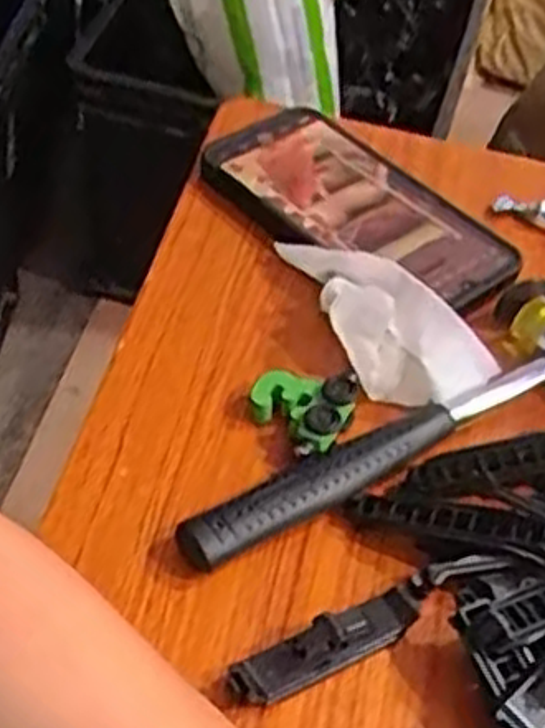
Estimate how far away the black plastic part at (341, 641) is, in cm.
37.7
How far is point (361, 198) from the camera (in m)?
0.51
